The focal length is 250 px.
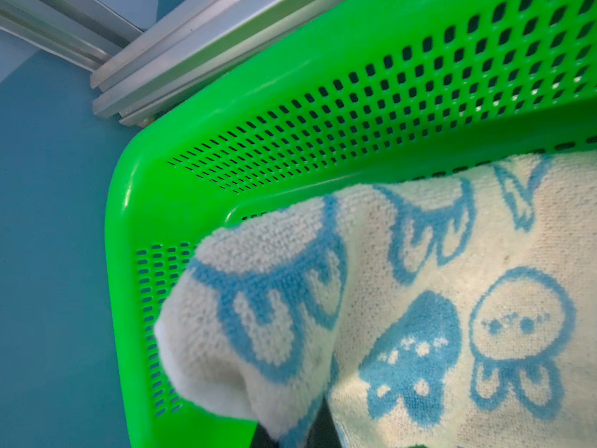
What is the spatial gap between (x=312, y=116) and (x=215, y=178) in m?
0.096

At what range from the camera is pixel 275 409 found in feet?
0.215

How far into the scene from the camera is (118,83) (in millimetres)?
202

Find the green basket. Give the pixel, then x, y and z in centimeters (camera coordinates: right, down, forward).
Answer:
(124, 271), at (-12.9, 3.3, 18.2)

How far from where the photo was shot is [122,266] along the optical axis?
0.181 meters

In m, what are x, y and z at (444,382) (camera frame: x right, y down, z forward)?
(0.071, 0.072, 0.121)

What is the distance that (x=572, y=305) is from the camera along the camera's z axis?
11.0cm

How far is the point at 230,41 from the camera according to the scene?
0.517 feet

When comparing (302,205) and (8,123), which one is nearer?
(302,205)

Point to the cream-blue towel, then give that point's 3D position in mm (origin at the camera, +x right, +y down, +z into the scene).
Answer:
[500,330], at (96, 47, 120)

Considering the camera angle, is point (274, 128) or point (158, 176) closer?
point (274, 128)

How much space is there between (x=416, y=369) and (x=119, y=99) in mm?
268

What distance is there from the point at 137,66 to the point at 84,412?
10.30 inches

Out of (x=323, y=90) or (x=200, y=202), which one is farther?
(x=200, y=202)

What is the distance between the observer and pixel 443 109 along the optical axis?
0.143m

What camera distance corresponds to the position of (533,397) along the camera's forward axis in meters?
0.118

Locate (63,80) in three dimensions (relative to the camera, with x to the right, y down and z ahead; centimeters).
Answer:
(-18.7, -10.7, 19.8)

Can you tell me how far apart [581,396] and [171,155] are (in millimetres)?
250

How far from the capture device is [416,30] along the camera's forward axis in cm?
10.5
